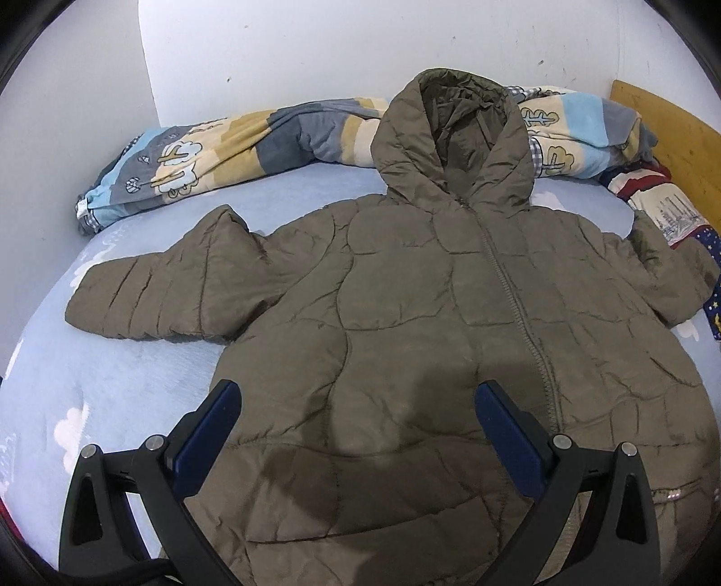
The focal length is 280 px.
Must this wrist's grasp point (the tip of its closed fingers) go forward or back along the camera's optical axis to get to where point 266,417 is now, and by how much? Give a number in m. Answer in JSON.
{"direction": "forward", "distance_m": 0.031}

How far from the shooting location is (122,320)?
0.251m

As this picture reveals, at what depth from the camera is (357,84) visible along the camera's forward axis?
28.82 inches

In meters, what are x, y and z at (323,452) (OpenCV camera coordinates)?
(-0.022, 0.090, 0.148)

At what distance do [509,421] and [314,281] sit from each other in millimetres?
206

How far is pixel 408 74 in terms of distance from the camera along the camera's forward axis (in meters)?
0.698

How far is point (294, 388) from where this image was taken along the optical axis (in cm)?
17.6

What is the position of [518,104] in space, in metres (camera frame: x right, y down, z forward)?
(0.401, -0.498, 0.480)

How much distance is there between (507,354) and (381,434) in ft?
0.358

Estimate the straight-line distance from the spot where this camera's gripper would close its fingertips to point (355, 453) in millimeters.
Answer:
57

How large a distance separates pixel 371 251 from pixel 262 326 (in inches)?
5.16

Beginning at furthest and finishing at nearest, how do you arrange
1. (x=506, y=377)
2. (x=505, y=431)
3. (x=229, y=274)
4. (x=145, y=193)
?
1. (x=145, y=193)
2. (x=229, y=274)
3. (x=506, y=377)
4. (x=505, y=431)

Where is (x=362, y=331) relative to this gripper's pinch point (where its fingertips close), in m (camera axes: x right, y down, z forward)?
(0.003, -0.012, 0.077)

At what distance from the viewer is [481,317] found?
21.1 centimetres

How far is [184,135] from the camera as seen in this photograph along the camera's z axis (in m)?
0.567

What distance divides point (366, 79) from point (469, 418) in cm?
100.2

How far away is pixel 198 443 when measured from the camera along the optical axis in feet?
0.223

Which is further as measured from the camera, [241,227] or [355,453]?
[241,227]

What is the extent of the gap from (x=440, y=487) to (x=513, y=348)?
0.379 feet

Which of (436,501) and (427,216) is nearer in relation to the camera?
(436,501)

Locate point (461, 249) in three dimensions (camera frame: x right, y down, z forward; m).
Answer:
(0.106, -0.054, 0.274)

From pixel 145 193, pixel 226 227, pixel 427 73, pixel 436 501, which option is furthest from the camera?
pixel 145 193

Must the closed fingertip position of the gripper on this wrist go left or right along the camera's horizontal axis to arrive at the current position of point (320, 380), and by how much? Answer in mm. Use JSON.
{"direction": "left", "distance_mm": 26}

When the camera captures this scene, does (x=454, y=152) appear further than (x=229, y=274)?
Yes

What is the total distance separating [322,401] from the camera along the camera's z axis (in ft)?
0.563

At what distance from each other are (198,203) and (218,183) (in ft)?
0.207

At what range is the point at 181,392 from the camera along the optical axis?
0.207 meters
